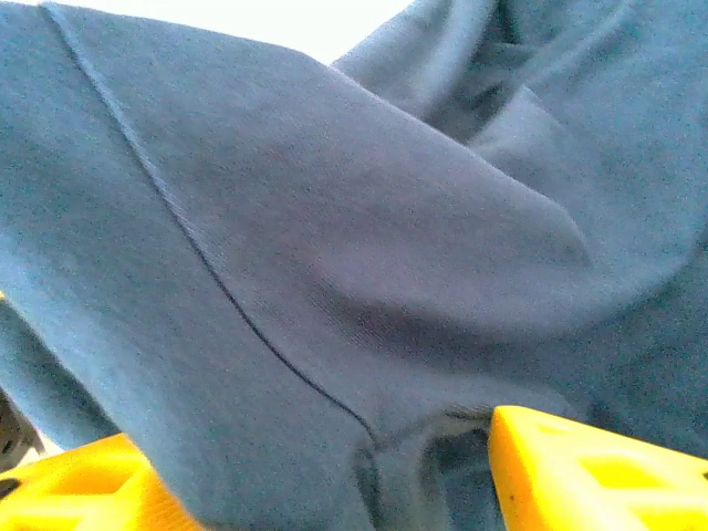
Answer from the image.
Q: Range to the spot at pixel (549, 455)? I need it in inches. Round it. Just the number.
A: 3
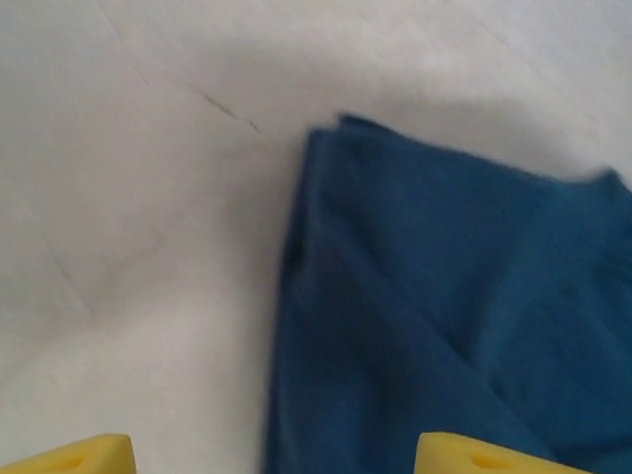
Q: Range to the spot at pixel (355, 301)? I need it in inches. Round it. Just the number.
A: 7
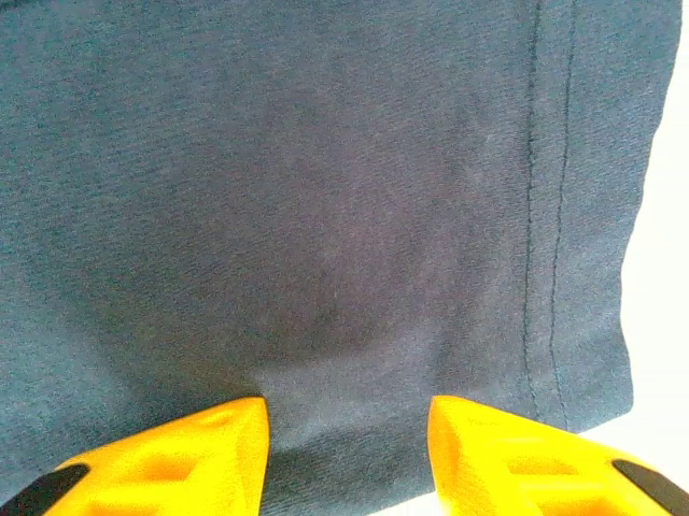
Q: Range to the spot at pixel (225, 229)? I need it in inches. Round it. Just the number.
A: 3
